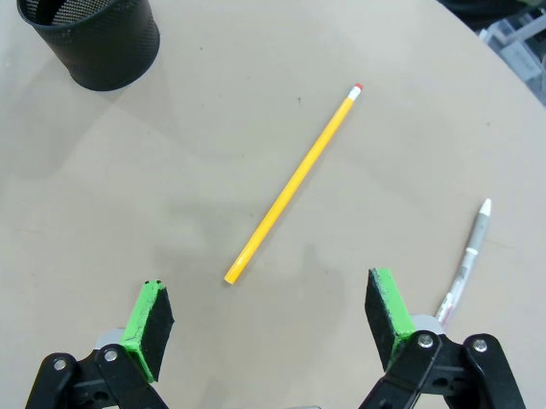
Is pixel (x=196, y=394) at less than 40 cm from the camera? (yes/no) Yes
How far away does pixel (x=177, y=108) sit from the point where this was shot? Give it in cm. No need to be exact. 24 cm
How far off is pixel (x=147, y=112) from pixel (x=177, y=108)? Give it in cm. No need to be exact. 2 cm
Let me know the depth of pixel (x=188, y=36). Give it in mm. 251 mm
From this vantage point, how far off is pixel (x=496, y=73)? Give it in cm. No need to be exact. 30 cm
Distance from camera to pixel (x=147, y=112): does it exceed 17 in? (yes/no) No
